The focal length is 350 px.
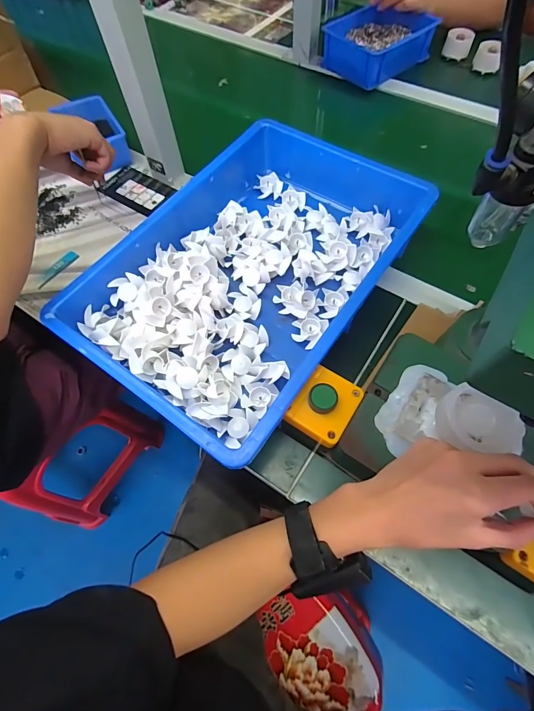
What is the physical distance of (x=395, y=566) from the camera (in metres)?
0.34

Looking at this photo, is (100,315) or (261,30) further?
(261,30)

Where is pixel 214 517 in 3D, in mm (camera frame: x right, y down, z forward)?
(-83, 258, 560)

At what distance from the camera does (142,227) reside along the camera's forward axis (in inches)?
17.32

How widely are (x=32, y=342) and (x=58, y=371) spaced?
0.391ft

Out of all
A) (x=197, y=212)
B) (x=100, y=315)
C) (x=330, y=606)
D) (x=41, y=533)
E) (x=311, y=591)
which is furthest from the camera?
(x=41, y=533)

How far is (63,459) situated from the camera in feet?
3.65

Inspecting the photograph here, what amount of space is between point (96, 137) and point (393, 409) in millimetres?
475

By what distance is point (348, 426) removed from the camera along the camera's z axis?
345 millimetres

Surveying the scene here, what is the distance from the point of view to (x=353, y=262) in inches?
18.77

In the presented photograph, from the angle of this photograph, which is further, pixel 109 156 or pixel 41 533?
pixel 41 533

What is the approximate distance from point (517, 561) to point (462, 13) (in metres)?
0.97

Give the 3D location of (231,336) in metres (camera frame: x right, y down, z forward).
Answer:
(-0.044, -0.023, 0.435)

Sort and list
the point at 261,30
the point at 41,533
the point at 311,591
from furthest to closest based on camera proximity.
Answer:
the point at 41,533 → the point at 261,30 → the point at 311,591

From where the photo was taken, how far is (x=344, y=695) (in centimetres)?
51.2

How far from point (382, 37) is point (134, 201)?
24.37 inches

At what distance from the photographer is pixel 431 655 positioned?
0.95 metres

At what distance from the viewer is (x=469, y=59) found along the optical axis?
0.72 m

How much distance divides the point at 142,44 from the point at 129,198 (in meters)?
0.20

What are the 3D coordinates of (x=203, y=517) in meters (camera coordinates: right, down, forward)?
(-0.101, 0.256, 0.556)

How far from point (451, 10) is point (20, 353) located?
1.08 metres

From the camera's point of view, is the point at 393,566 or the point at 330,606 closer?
the point at 393,566

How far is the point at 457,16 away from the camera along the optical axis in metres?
0.71
